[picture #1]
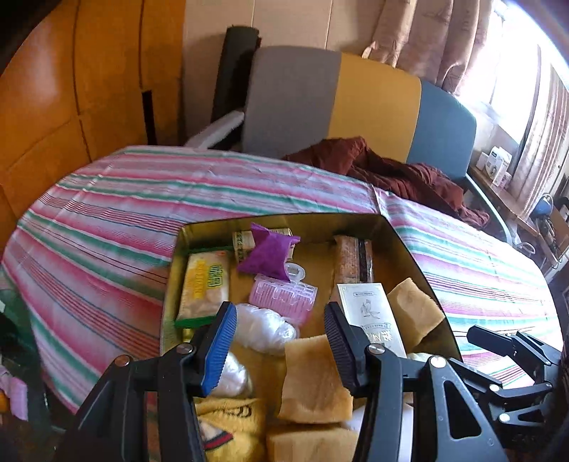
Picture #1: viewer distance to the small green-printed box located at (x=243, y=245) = 254 mm
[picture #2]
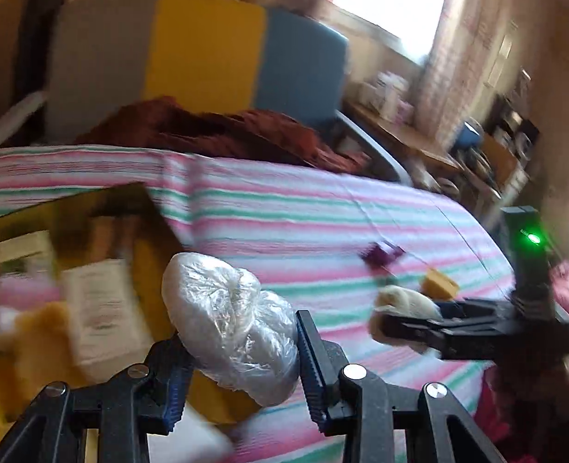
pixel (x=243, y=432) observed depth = 186 mm
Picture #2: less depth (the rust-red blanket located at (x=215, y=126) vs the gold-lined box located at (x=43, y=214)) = The gold-lined box
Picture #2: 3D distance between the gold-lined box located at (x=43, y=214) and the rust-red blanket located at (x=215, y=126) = 438 mm
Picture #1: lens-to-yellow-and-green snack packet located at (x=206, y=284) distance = 218 mm
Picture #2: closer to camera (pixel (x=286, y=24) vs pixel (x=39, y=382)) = Pixel (x=39, y=382)
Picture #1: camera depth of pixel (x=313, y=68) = 674 mm
